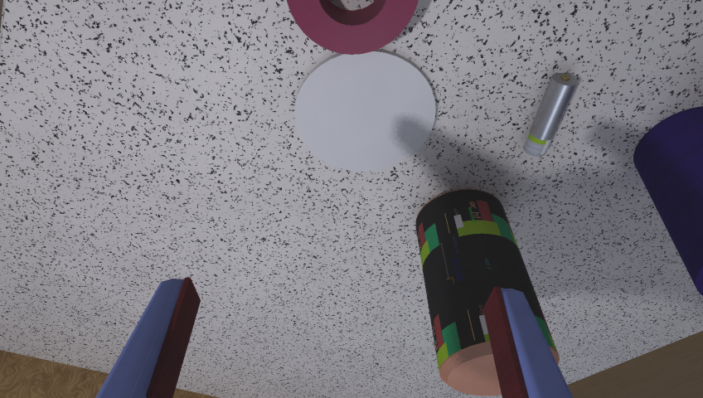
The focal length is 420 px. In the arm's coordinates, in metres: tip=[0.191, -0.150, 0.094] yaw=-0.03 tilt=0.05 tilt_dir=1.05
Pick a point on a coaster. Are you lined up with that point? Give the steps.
Coaster: at (365, 110)
Spot straight below the gripper: (343, 45)
Gap right in the image ≈ 0.014 m
Gap up in the image ≈ -0.038 m
Image right, in the arm's axes = (cos(yaw), sin(yaw)) = (cos(-0.03), sin(-0.03)) = (1.000, -0.030)
Image up, in the arm's axes = (-sin(yaw), cos(yaw)) = (0.030, 1.000)
Move = gap right × image right + gap up × image up = 0.014 × (1.000, -0.030) + (-0.038) × (0.030, 1.000) = (0.013, -0.038) m
Target = tip + move = (0.191, -0.150) + (0.013, -0.038) = (0.204, -0.188) m
Distance to move = √(0.013² + (-0.038)²) = 0.040 m
Lined up (within 0.02 m)? 0.040 ≥ 0.02, so no
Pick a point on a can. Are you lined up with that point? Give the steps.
Can: at (465, 280)
Spot straight below the gripper: (343, 45)
Gap right in the image ≈ 0.074 m
Gap up in the image ≈ -0.104 m
Image right, in the arm's axes = (cos(yaw), sin(yaw)) = (cos(-0.03), sin(-0.03)) = (1.000, -0.030)
Image up, in the arm's axes = (-sin(yaw), cos(yaw)) = (0.030, 1.000)
Move = gap right × image right + gap up × image up = 0.074 × (1.000, -0.030) + (-0.104) × (0.030, 1.000) = (0.071, -0.106) m
Target = tip + move = (0.191, -0.150) + (0.071, -0.106) = (0.262, -0.256) m
Distance to move = √(0.071² + (-0.106)²) = 0.128 m
Lined up (within 0.02 m)? 0.128 ≥ 0.02, so no
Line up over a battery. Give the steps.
Battery: at (550, 114)
Spot straight below the gripper: (343, 45)
Gap right in the image ≈ 0.120 m
Gap up in the image ≈ -0.031 m
Image right, in the arm's axes = (cos(yaw), sin(yaw)) = (cos(-0.03), sin(-0.03)) = (1.000, -0.030)
Image up, in the arm's axes = (-sin(yaw), cos(yaw)) = (0.030, 1.000)
Move = gap right × image right + gap up × image up = 0.120 × (1.000, -0.030) + (-0.031) × (0.030, 1.000) = (0.119, -0.035) m
Target = tip + move = (0.191, -0.150) + (0.119, -0.035) = (0.310, -0.185) m
Distance to move = √(0.119² + (-0.035)²) = 0.124 m
Lined up before the move (within 0.02 m)? 0.124 ≥ 0.02, so no
